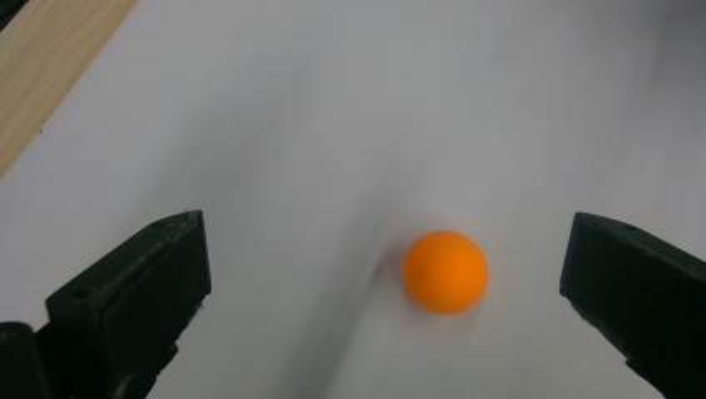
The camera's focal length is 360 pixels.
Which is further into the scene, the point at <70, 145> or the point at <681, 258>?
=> the point at <70, 145>
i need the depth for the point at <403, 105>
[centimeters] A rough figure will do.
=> 23 cm
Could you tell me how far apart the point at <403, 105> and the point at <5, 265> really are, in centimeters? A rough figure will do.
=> 25 cm
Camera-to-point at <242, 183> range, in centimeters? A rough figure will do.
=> 22 cm
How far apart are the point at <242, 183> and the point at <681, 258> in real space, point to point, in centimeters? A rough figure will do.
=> 20 cm
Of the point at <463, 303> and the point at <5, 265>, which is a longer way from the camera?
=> the point at <5, 265>
